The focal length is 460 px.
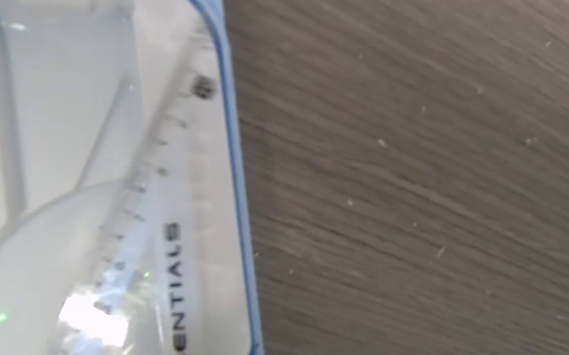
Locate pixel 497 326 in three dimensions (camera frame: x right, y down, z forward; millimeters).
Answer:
(67, 44, 142)

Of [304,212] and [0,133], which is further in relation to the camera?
[304,212]

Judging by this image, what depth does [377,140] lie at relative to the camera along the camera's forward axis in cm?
13.4

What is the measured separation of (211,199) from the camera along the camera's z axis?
0.331 ft

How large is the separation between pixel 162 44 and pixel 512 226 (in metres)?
0.115

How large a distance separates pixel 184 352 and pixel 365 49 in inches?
3.53

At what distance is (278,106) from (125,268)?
0.056m

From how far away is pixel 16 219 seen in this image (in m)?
0.091

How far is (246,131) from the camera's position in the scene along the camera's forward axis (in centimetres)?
12.4

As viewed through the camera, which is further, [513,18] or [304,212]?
[513,18]

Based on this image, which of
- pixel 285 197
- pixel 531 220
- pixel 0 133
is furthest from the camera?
pixel 531 220

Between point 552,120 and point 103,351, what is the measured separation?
0.145 meters

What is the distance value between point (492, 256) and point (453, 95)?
0.048 m

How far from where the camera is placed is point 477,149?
0.143 m

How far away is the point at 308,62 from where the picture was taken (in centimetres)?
12.9

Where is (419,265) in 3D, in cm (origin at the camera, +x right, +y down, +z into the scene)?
(4.0, 2.4, 13.6)

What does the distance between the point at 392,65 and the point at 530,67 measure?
0.049 meters

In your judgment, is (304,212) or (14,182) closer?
(14,182)

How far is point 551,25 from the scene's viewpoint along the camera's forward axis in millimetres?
151

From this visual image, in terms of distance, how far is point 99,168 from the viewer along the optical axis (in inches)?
3.77

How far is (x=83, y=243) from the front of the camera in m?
0.094

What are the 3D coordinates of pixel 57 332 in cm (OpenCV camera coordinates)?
(-4.5, 2.9, 9.2)

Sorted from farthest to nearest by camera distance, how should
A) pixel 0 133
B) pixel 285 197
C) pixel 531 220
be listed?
1. pixel 531 220
2. pixel 285 197
3. pixel 0 133
